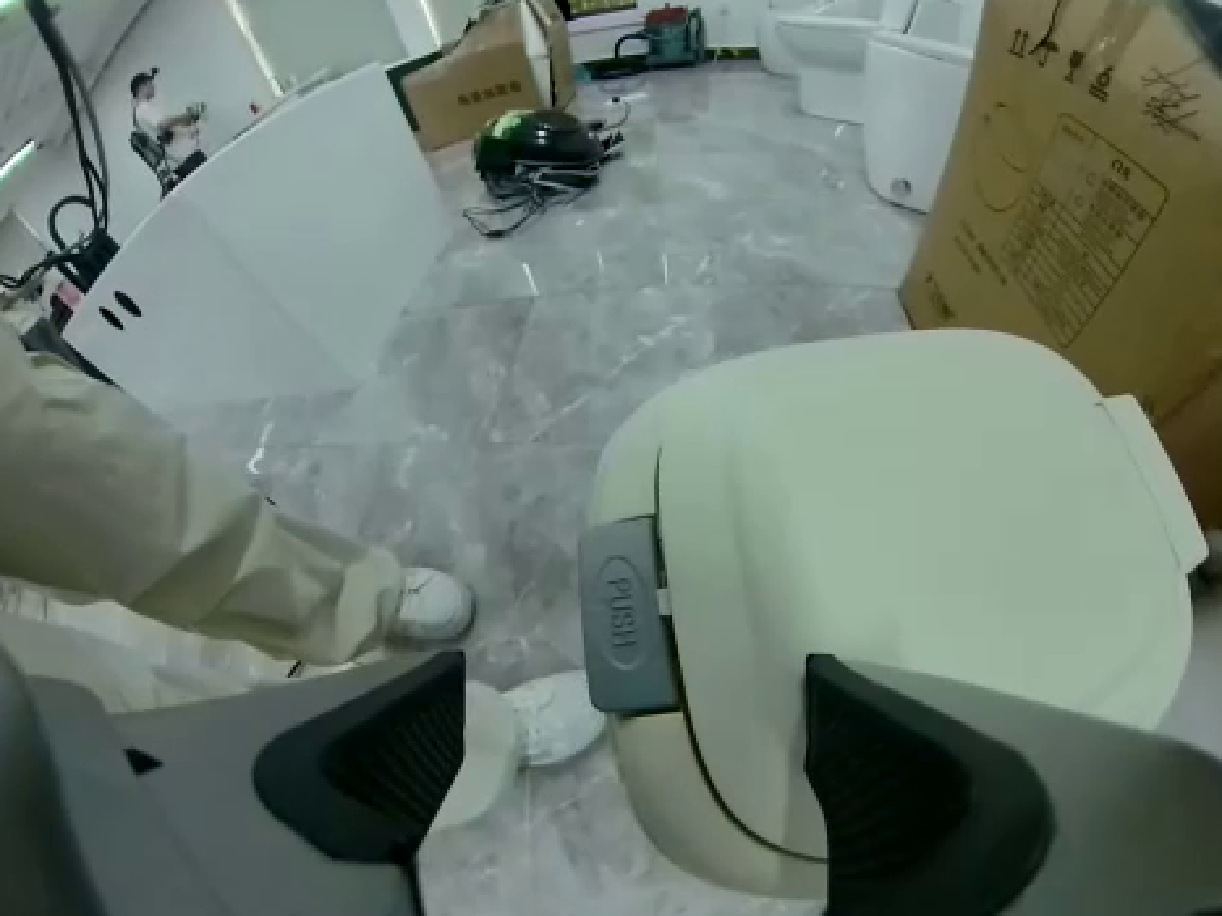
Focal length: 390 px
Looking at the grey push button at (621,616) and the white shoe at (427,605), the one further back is the white shoe.
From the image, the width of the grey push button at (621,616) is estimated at 2.8 cm.
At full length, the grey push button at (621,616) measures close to 6.3 cm.
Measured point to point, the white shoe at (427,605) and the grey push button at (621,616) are 47.3 cm apart.
